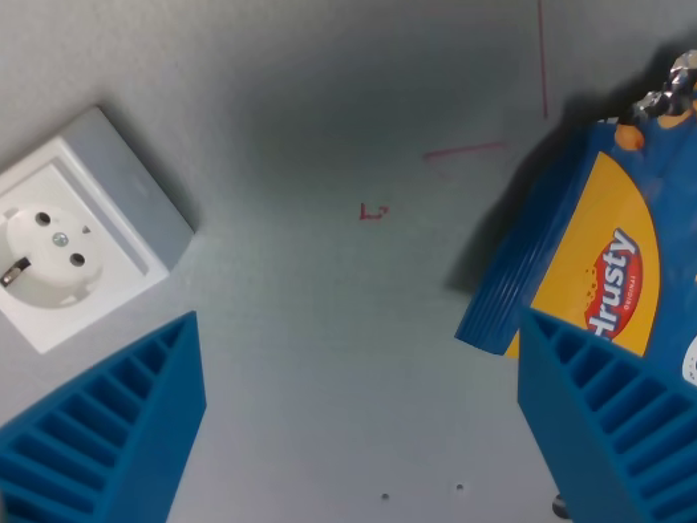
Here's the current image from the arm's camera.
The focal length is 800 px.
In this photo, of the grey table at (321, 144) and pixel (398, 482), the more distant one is pixel (398, 482).
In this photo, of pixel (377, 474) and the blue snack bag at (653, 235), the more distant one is pixel (377, 474).
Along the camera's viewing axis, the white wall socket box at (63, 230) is 299 millimetres out.
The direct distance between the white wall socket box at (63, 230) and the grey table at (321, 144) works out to 104 millimetres.
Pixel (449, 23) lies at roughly 306 millimetres from the camera.
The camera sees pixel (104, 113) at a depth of 316 millimetres.
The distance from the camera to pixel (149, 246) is 291 millimetres.
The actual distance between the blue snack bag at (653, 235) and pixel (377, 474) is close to 171 millimetres.
